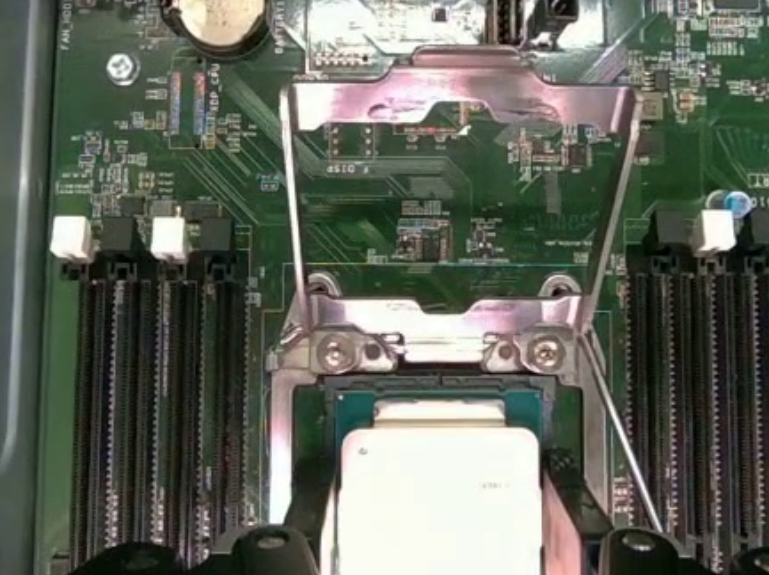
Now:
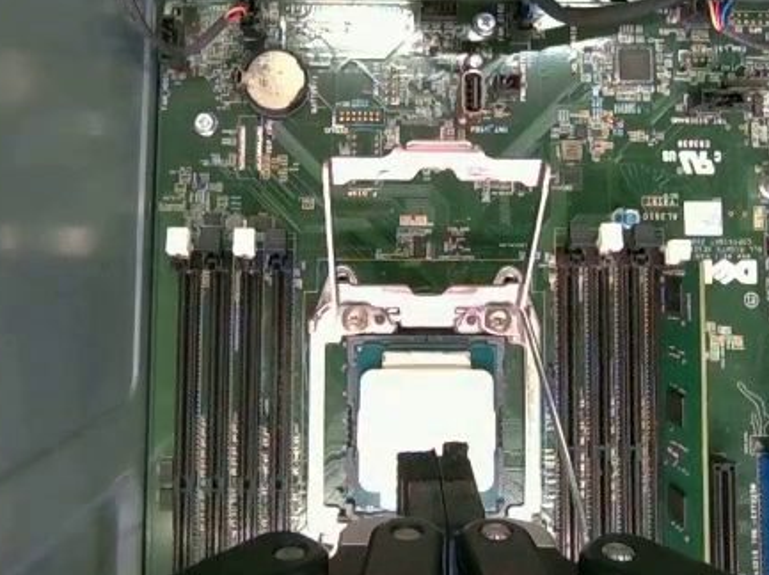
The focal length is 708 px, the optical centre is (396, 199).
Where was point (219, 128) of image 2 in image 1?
[142, 76]
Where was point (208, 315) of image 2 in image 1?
[124, 344]
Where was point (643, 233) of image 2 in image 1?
[763, 225]
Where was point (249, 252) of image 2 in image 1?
[177, 253]
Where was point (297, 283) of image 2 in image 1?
[253, 298]
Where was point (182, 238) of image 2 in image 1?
[76, 232]
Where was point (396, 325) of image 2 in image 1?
[397, 360]
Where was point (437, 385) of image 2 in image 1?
[456, 450]
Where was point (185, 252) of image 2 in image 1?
[81, 253]
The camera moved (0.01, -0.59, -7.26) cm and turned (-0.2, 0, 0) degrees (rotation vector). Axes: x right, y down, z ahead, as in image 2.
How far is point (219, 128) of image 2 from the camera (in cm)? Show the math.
Match in image 1: (142, 76)
Lens distortion: small
Without the rotation = (142, 76) rotated by (0.2, 0, 0) degrees = (142, 73)
Disparity in x = 142 - 219 = -77 px
Pixels from centre = 142 - 396 = -254 px
Depth = (focal length · move right - pixels from centre · move ahead) / disparity = (708 · 0.01 - (-254) · (-7.26)) / (-77) = (7.08 - 1844.04) / (-77) = -1836.96 / (-77) = 23.9 cm
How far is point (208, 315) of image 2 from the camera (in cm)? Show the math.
Match in image 1: (124, 344)
Lens distortion: small
Without the rotation = (124, 344) rotated by (0.2, 0, 0) degrees = (124, 341)
Disparity in x = 124 - 208 = -84 px
Pixels from centre = 124 - 396 = -272 px
Depth = (focal length · move right - pixels from centre · move ahead) / disparity = (708 · 0.01 - (-272) · (-7.26)) / (-84) = (7.08 - 1974.72) / (-84) = -1967.64 / (-84) = 23.4 cm
